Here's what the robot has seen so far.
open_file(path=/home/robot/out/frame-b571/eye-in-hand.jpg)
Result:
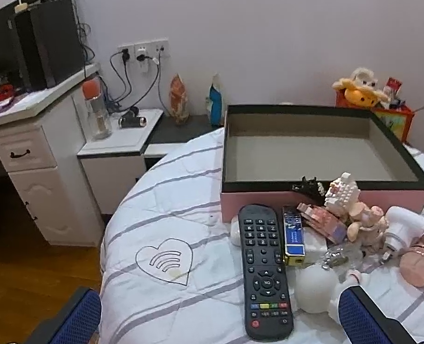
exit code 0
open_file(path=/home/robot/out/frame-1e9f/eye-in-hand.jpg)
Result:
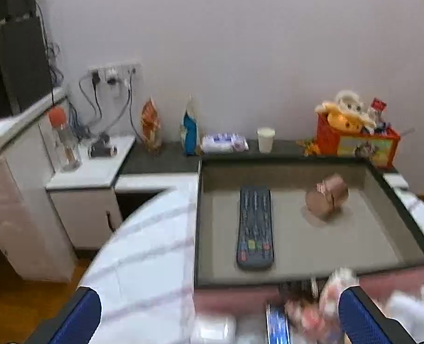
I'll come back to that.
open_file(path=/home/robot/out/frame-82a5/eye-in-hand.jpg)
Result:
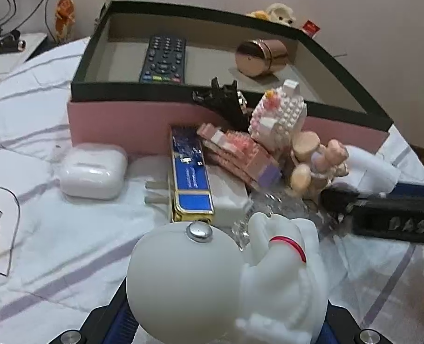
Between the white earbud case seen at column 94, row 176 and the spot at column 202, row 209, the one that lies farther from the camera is the white earbud case seen at column 94, row 176.
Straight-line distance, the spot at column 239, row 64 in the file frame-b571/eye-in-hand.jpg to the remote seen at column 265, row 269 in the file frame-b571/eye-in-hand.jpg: 115.2 cm.
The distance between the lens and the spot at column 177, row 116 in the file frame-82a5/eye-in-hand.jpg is 19.6 cm.
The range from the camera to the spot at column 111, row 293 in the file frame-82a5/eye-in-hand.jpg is 13.4 cm.
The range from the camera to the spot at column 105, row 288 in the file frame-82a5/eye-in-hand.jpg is 13.5 cm.
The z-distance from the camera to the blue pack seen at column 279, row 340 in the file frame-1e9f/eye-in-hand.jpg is 21.7 cm.
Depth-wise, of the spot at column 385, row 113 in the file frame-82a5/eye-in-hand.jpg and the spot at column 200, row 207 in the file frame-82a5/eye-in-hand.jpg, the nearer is the spot at column 200, row 207 in the file frame-82a5/eye-in-hand.jpg.
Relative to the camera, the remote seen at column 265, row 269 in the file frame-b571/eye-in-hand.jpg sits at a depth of 26.6 cm.
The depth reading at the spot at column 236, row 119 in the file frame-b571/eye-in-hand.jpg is 52.2 cm.
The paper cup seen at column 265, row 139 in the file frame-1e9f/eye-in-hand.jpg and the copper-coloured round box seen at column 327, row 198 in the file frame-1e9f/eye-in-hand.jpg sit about 82.8 cm from each other.
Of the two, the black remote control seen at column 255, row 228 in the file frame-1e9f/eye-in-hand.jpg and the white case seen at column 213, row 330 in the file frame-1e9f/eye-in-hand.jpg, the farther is the black remote control.
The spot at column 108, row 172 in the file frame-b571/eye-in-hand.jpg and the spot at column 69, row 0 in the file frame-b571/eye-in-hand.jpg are 83.0 cm apart.
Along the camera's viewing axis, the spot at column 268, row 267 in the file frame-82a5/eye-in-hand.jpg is 8.0 cm out.
